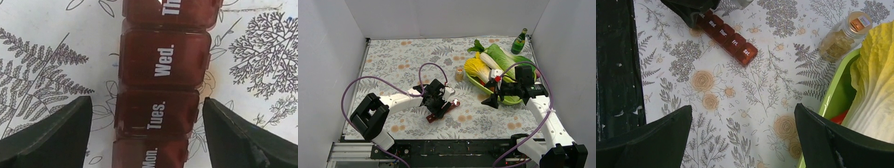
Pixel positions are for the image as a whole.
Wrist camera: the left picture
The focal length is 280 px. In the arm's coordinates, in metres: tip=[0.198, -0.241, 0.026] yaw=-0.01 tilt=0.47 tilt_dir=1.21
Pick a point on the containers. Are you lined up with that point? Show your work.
Containers: at (163, 61)
Spot straight below the gripper: (147, 103)
Gap right in the picture ≈ 0.004 m
Gap up in the picture ≈ 0.031 m
Picture right, in the arm's axes = (cos(yaw), sin(yaw)) = (cos(-0.01), sin(-0.01)) = (1.000, -0.010)
Picture up, in the arm's axes = (-sin(yaw), cos(yaw)) = (0.010, 1.000)
Move = gap right × picture right + gap up × picture up = 0.004 × (1.000, -0.010) + 0.031 × (0.010, 1.000) = (0.004, 0.031) m
Goal = tip + move = (0.198, -0.241) + (0.004, 0.031) = (0.202, -0.210) m
Length of the move = √(0.004² + 0.031²) = 0.031 m
Lined up (within 0.02 m)? 0.031 ≥ 0.02, so no
